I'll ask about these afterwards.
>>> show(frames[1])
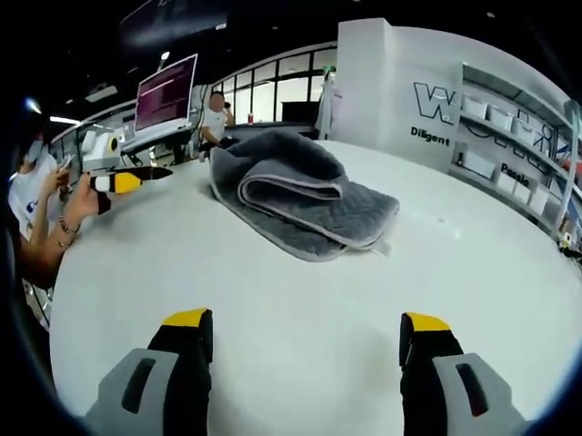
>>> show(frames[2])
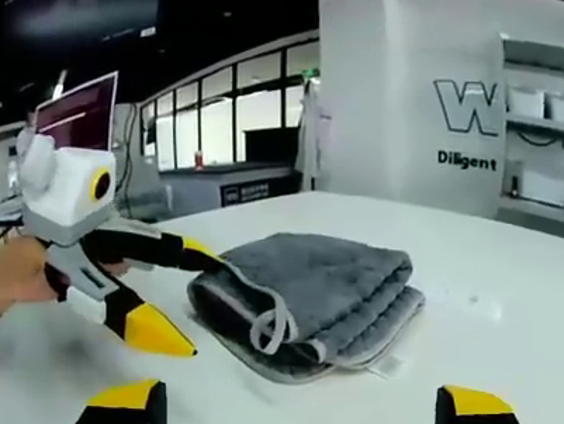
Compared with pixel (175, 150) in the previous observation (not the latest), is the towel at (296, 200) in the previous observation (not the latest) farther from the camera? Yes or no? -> no
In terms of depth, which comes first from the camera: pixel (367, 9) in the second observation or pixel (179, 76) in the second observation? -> pixel (367, 9) in the second observation
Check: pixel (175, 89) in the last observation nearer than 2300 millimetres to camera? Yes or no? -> no
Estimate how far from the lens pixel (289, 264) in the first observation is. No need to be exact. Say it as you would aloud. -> one hundred eighty-seven millimetres
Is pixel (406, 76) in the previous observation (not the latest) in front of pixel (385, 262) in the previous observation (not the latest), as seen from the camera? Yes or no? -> no
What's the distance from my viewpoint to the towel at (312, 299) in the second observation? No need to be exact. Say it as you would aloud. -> two hundred forty-eight millimetres
